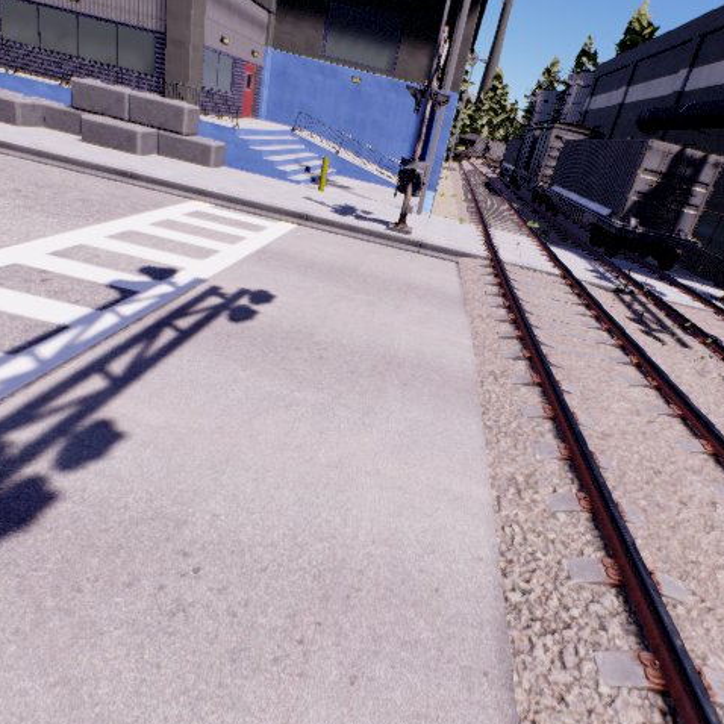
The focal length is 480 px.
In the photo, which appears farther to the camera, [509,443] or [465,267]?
[465,267]

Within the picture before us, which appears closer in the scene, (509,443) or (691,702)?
(691,702)

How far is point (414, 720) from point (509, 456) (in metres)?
2.82

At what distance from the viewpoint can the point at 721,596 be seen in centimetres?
380

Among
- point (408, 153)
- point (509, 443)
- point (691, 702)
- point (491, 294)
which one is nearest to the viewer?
point (691, 702)

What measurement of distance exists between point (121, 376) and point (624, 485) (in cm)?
542

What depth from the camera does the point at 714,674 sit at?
313cm

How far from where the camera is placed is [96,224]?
9886 mm

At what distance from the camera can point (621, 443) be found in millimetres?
5657

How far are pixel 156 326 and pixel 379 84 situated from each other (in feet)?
76.3

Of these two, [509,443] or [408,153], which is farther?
[408,153]

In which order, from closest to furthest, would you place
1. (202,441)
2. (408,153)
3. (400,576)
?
(400,576), (202,441), (408,153)

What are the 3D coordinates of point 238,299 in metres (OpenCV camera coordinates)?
(-1.92, -1.02, 7.89)

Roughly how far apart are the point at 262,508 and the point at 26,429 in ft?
7.15

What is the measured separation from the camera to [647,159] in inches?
567

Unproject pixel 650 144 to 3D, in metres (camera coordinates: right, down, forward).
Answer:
(9.17, -6.91, 14.16)

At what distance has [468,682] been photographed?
3109 mm

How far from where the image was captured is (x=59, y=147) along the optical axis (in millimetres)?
14895

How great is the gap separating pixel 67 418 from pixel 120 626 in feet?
7.39

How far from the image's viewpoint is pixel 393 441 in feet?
17.1

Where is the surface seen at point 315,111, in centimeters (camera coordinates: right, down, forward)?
(-241, -1361, 2579)

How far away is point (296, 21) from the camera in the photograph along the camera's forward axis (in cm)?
2413

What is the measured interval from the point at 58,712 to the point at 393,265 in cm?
988
